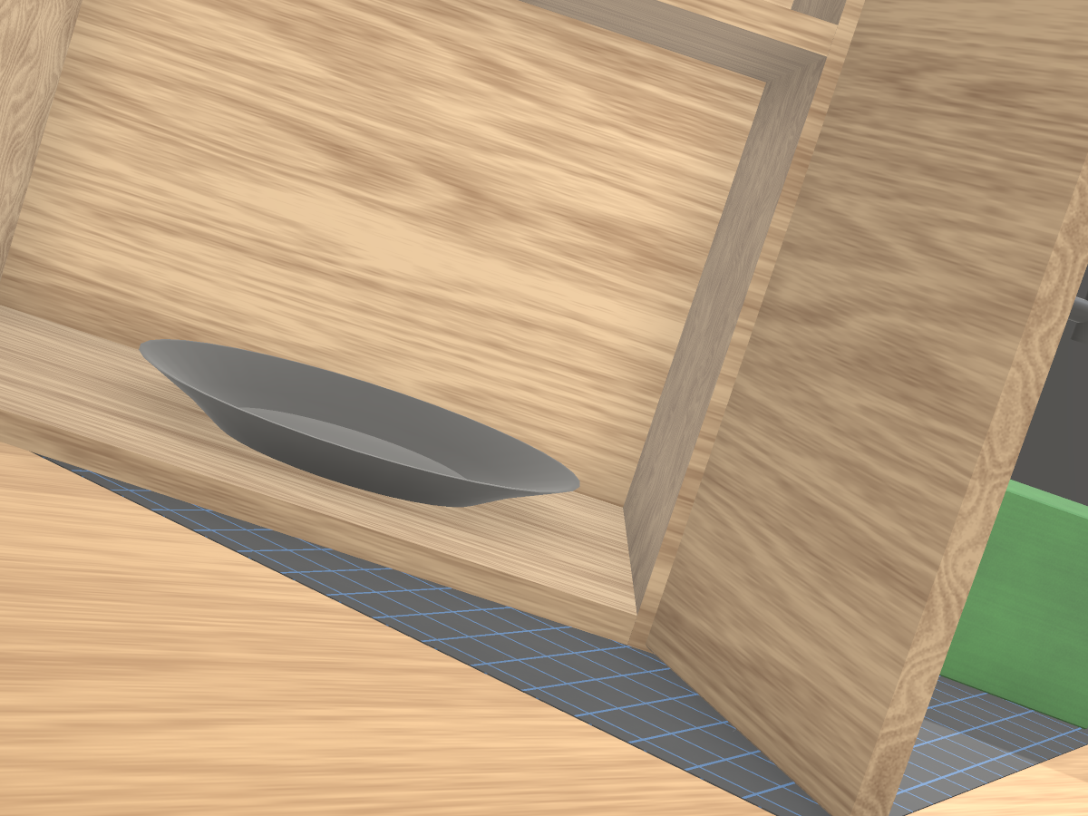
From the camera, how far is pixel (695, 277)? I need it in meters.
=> about 1.066 metres
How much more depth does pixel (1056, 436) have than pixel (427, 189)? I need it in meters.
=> about 3.603 metres
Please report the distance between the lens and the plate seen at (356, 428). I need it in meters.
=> about 1.023 metres
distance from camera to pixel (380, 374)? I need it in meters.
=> about 1.075 metres
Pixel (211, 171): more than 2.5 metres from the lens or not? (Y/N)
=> N
